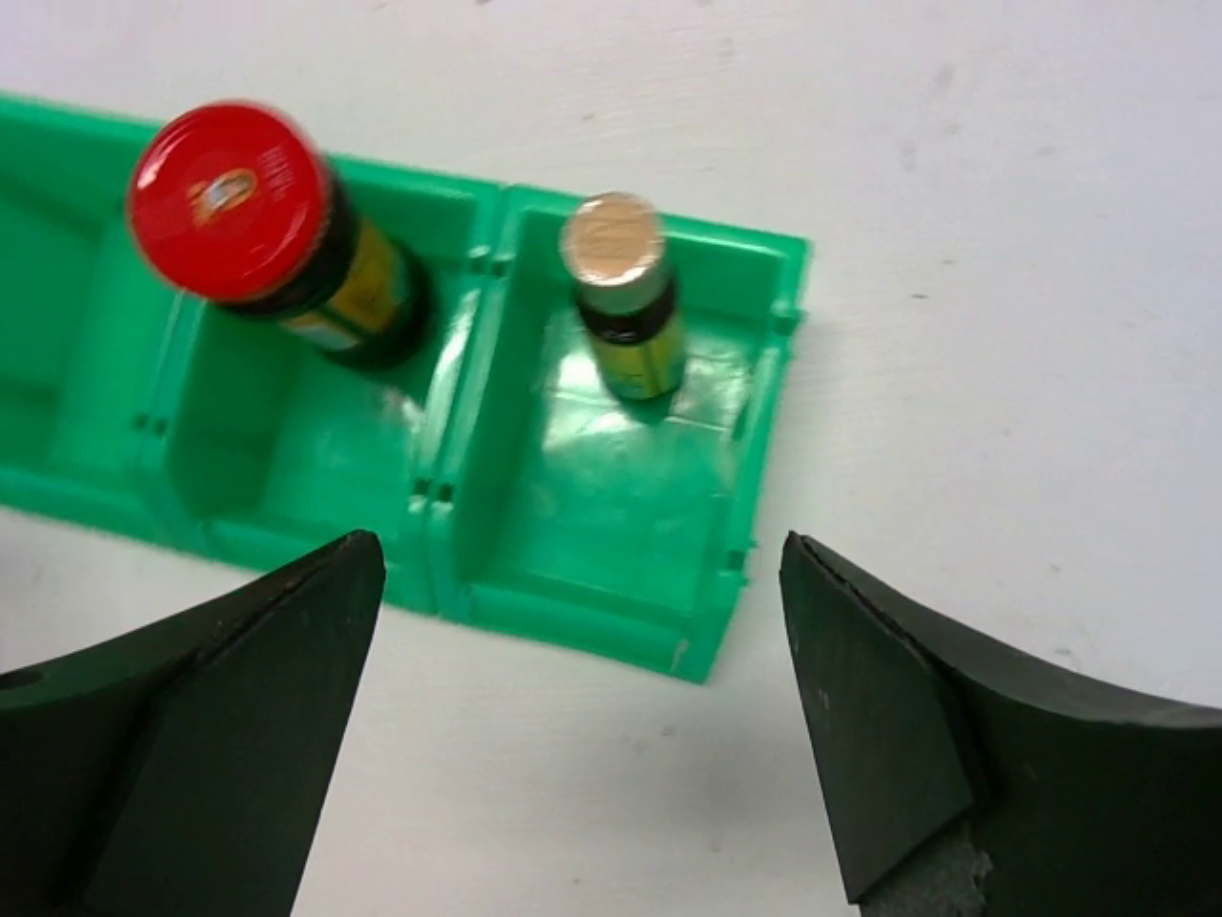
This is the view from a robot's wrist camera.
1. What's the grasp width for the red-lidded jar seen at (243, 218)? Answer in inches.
approximately 2.2 inches
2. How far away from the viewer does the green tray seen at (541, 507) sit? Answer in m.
approximately 0.357 meters
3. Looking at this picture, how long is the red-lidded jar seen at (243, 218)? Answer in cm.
approximately 12.9 centimeters
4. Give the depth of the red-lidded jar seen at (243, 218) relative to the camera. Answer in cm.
approximately 23.7 centimeters
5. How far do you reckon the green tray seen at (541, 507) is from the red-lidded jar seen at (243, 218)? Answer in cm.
approximately 17.6 centimeters
